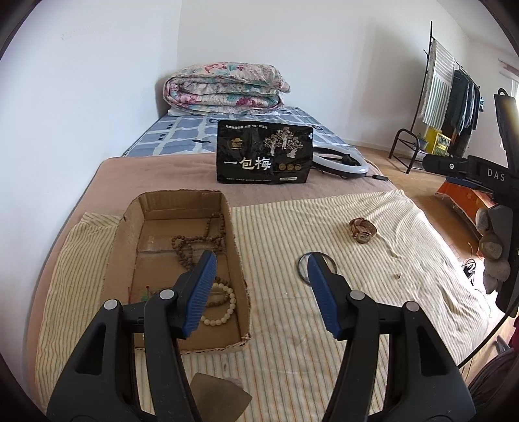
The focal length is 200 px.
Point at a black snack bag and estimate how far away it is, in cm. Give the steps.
Position in the image: (253, 151)
Opposite edges: (263, 183), (265, 122)
Size in the image = √((265 - 263)² + (183 - 122)²) = 61 px
Actual size ≈ 14.9 cm
Distance from the camera = focal length · actual size / size in the image = 200 · 14.9 / 61 = 48.9 cm
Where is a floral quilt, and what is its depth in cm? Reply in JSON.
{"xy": [226, 88], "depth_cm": 100.8}
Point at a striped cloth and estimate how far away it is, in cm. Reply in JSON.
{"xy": [289, 365], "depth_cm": 18.8}
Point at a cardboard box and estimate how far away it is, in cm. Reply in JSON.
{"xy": [143, 266], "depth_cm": 26.9}
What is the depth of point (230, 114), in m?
1.102
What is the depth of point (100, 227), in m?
0.310
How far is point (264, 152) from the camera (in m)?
0.469
